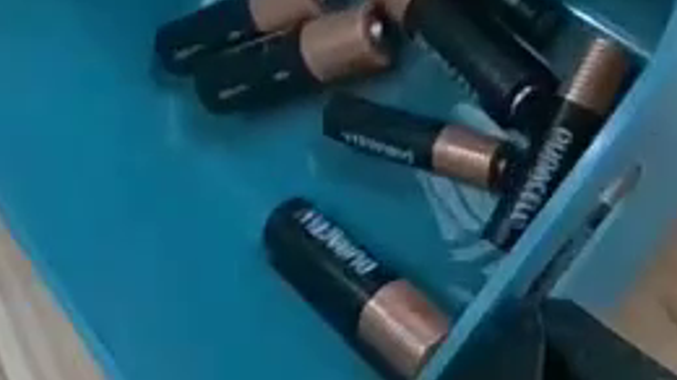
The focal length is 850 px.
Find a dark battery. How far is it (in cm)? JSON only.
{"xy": [371, 303], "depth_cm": 15.0}
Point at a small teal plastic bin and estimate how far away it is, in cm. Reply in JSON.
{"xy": [139, 186], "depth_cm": 17.7}
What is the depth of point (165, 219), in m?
0.174
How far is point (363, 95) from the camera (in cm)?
17.9
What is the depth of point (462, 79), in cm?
15.8
